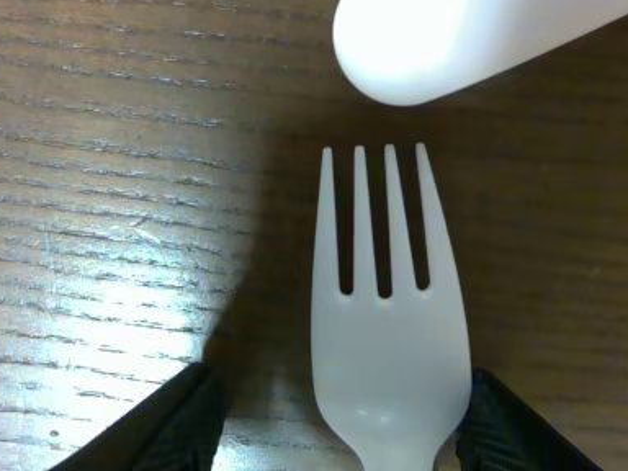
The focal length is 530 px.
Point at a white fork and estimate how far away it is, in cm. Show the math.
Position in the image: (391, 340)
Edge pixels: (312, 332), (465, 324)
Size in pixels = √((465 - 312)² + (332 - 324)²) = 153 px
Actual size ≈ 2.5 cm
Depth = focal length × actual size / size in pixels = 530 × 2.5 / 153 = 8.7 cm
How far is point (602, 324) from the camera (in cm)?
9.5
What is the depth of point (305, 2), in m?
0.086
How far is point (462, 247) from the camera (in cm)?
9.3
